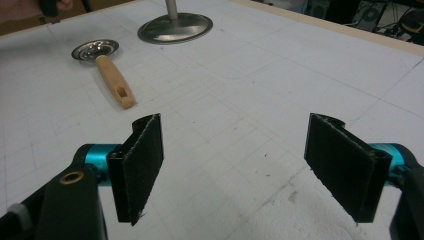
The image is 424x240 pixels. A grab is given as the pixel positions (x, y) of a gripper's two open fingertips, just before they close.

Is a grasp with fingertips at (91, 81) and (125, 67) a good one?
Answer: Yes

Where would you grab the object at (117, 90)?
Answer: [[98, 89], [131, 77]]

